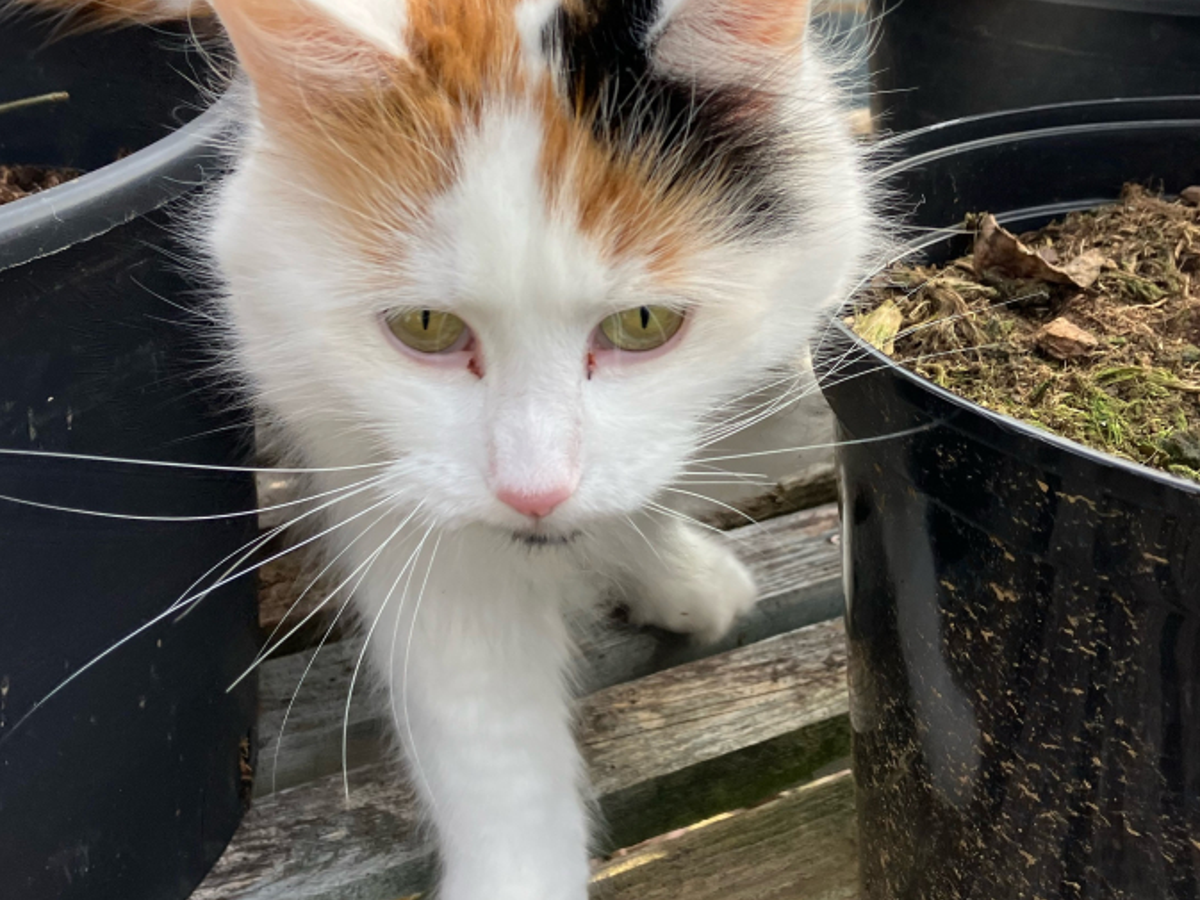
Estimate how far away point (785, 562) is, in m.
0.440
